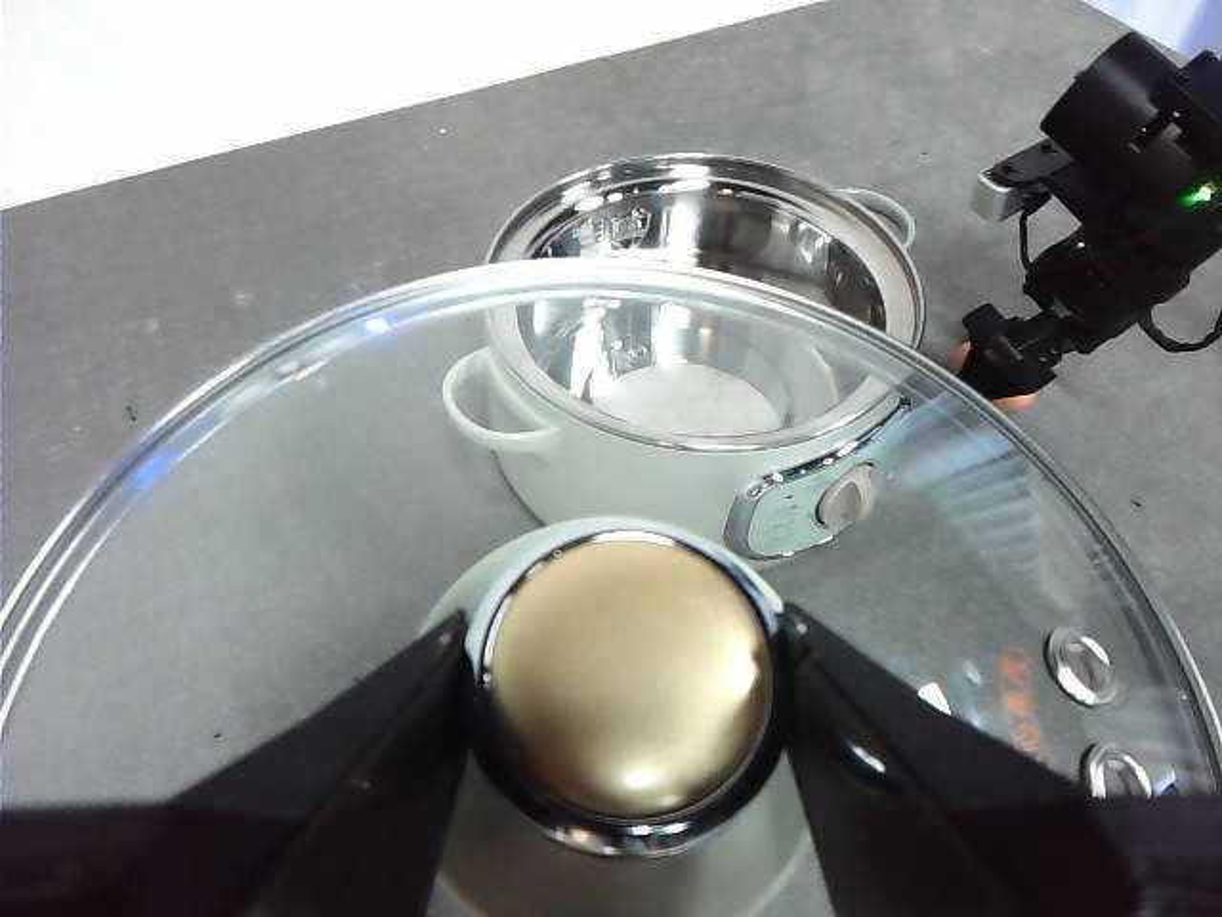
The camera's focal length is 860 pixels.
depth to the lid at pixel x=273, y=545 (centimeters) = 51.7
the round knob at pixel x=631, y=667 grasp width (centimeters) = 3.4
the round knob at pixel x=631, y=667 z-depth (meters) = 0.106
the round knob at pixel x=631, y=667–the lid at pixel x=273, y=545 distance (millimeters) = 462
